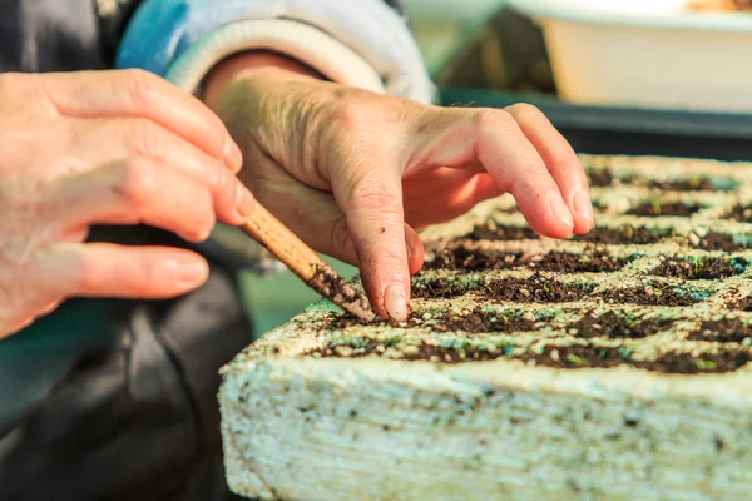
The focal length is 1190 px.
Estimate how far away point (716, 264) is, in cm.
51.8
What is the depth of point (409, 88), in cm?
72.2
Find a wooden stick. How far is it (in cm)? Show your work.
Location: (306, 263)
Opposite edges: (251, 216), (371, 320)
Span in pixels = √((371 - 251)² + (320 - 216)²) = 159 px
Actual span ≈ 6.5 cm
Distance from the camera = focal length · actual span / span in pixels = 1190 · 6.5 / 159 = 48.6 cm
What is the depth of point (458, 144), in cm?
53.0
